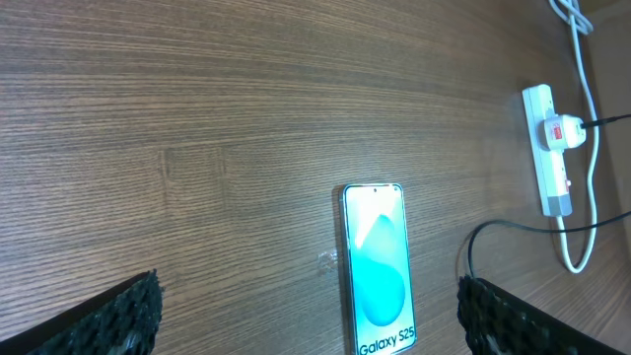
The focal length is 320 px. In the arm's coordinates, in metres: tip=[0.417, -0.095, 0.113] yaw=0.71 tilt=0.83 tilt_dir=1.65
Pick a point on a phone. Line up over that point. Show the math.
Phone: at (373, 206)
Going straight down, the gripper lands at: (204, 262)
Gap right in the image ≈ 0.137 m
Gap up in the image ≈ 0.043 m
Image right, in the arm's axes = (cos(yaw), sin(yaw)) = (cos(0.71), sin(0.71)) = (0.758, 0.652)
Image up, in the arm's axes = (-sin(yaw), cos(yaw)) = (-0.652, 0.758)
Move = gap right · image right + gap up · image up = 0.137 · (0.758, 0.652) + 0.043 · (-0.652, 0.758) = (0.076, 0.122) m
Goal = tip + move = (0.417, -0.095) + (0.076, 0.122) = (0.493, 0.027) m
Distance to move = √(0.076² + 0.122²) = 0.144 m
Lined up before the move (within 0.02 m)? 0.144 ≥ 0.02, so no
